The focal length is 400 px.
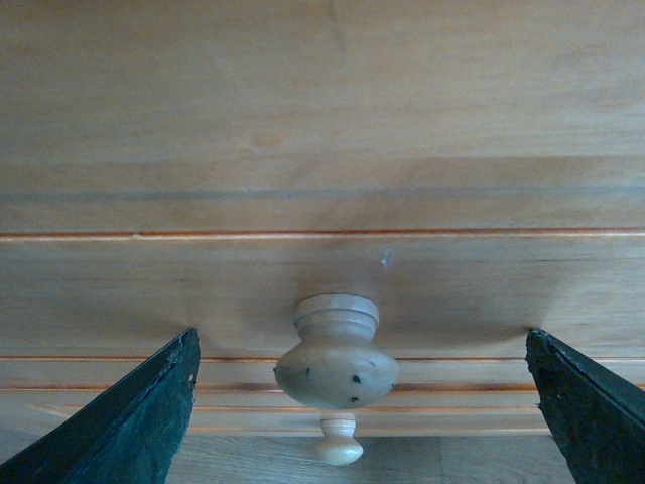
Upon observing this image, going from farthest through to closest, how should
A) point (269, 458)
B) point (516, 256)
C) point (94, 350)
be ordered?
point (269, 458) > point (94, 350) > point (516, 256)

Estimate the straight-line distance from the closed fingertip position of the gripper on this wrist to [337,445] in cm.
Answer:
12.7

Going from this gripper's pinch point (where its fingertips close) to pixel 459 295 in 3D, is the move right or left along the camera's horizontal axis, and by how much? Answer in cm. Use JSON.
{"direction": "right", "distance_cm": 2.0}

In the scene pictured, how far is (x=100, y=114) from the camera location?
0.154 ft

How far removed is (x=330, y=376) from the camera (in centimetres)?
7.1

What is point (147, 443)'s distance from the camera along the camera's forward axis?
0.075 meters

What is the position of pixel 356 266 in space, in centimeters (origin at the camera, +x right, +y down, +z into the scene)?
(0.6, 0.3, 7.1)

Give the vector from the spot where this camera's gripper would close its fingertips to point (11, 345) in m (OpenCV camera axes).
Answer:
(-0.096, 0.005, 0.012)

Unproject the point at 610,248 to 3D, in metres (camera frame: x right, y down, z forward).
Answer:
(0.048, 0.000, 0.066)

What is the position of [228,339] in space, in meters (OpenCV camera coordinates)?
(-0.025, 0.025, 0.107)

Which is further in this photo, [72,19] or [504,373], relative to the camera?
[504,373]

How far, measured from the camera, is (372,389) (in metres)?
0.072

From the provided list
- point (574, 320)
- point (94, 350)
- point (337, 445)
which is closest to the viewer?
point (574, 320)

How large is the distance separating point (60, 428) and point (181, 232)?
0.038 meters

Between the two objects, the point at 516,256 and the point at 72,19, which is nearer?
the point at 72,19

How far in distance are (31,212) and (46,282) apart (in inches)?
0.92

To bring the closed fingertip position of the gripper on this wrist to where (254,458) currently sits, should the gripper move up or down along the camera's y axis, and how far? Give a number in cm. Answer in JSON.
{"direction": "down", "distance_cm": 17.2}

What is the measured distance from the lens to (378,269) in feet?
0.236

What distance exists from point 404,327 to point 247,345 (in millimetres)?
44

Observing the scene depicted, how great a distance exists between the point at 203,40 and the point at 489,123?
0.033 m

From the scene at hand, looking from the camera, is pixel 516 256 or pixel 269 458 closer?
pixel 516 256

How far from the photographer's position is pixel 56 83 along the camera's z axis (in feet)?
0.143

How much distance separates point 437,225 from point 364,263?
15 millimetres

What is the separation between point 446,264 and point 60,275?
0.071 metres

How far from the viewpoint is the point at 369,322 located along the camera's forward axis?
0.268 ft

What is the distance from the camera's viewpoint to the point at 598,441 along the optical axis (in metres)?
0.076

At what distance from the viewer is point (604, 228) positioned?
2.43 inches
